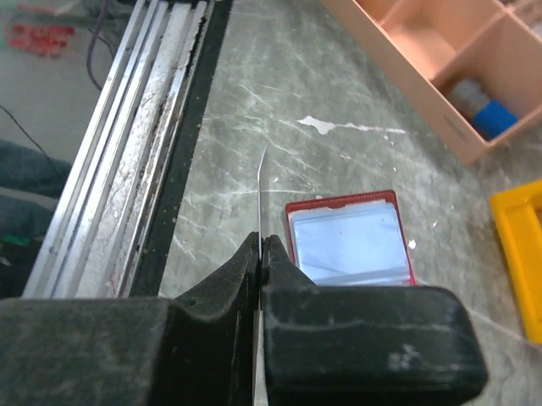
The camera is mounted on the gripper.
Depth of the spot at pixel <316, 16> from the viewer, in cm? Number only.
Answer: 39.8
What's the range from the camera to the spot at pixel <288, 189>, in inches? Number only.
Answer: 12.9
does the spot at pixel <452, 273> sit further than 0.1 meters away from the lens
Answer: yes
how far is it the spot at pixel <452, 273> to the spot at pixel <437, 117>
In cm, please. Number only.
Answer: 14.9
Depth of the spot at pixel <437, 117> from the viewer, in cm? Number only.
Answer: 32.5
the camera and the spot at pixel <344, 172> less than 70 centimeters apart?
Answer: yes
